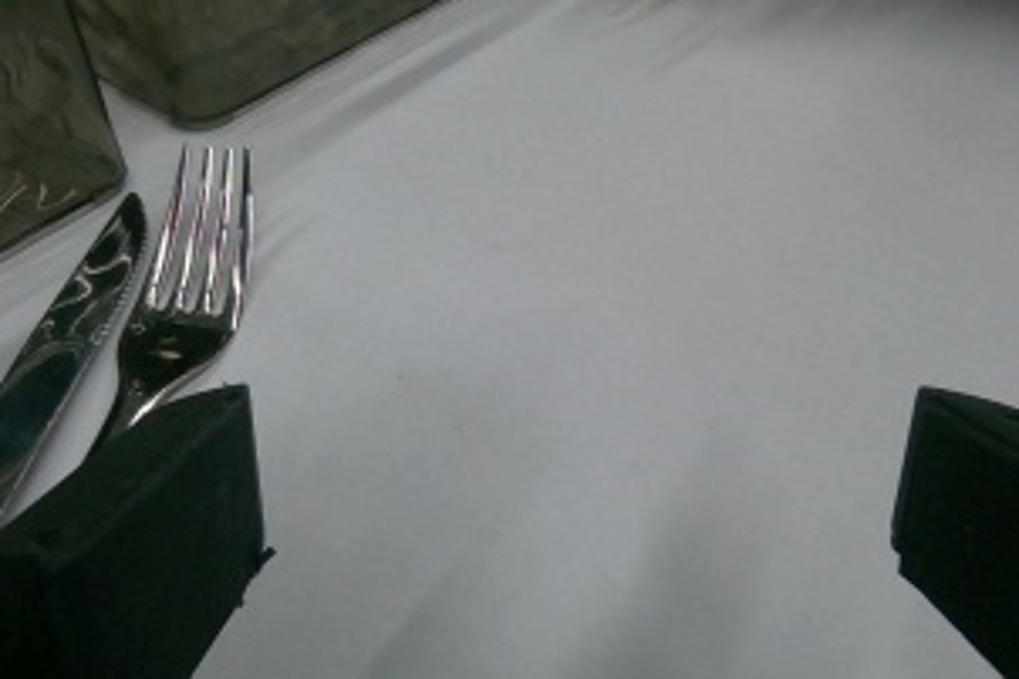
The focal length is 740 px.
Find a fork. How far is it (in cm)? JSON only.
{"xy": [187, 312], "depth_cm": 17.0}
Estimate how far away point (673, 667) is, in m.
0.132
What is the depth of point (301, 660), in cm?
12.6
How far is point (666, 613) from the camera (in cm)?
13.9
